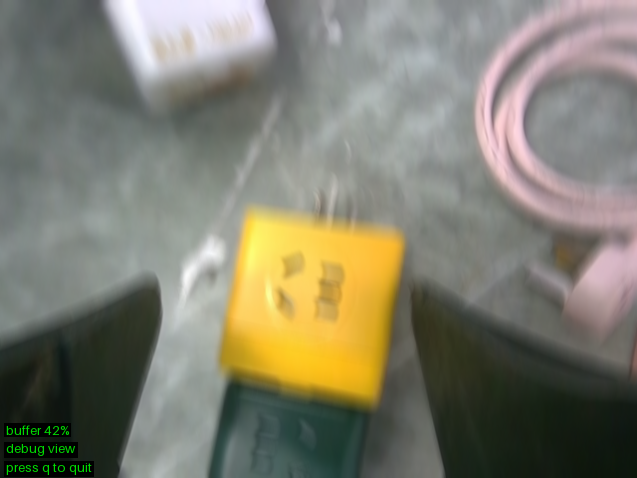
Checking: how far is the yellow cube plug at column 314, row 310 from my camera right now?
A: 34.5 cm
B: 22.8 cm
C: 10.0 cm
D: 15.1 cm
D
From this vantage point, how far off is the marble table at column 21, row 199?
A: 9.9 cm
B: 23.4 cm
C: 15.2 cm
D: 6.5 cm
B
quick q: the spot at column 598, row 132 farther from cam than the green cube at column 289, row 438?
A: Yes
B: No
A
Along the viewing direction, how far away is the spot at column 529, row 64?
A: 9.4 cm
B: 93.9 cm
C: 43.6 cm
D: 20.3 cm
D
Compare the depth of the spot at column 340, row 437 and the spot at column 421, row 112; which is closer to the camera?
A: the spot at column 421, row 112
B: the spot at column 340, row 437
B
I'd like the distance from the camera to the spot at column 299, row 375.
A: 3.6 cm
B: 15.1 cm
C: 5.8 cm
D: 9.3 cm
B
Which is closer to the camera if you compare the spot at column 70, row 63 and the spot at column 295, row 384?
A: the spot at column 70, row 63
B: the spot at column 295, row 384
B
